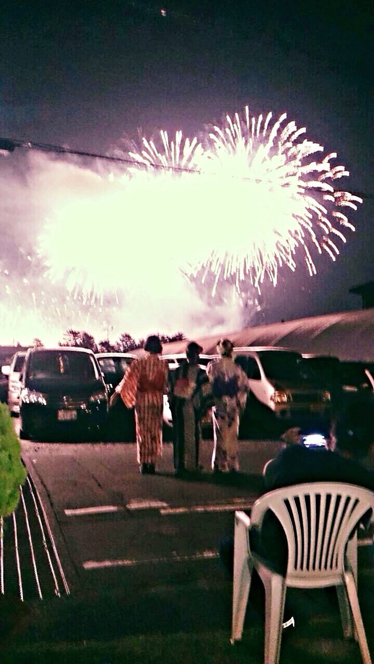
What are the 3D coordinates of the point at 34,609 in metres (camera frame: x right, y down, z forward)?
(-0.94, 1.72, 4.24)

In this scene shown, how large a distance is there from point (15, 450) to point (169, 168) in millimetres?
14178

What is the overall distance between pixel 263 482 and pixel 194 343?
4.63 meters

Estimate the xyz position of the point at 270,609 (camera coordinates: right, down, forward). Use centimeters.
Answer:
(41, 136, 335)

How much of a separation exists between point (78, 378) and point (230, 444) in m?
5.79

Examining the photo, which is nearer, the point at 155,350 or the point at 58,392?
the point at 155,350

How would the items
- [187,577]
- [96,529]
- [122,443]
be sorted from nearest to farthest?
[187,577] → [96,529] → [122,443]

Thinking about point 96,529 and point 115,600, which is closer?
point 115,600

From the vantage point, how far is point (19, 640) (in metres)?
3.77

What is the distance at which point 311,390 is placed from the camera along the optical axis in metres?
12.9

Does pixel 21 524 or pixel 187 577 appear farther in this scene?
pixel 21 524

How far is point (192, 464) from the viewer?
8.94m

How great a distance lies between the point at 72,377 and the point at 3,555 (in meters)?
8.50

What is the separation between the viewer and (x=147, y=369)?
28.6 ft

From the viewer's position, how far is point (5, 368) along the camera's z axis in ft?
51.3

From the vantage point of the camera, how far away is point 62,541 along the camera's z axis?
578 cm

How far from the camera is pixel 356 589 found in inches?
140

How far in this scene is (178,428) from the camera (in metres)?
8.90

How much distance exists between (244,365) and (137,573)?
31.0ft

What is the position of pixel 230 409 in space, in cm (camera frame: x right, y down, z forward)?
(55, 97, 864)

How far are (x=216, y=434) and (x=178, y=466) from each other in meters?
0.69

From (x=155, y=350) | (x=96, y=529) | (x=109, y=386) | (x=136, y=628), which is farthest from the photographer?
(x=109, y=386)

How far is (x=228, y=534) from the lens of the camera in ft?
20.0
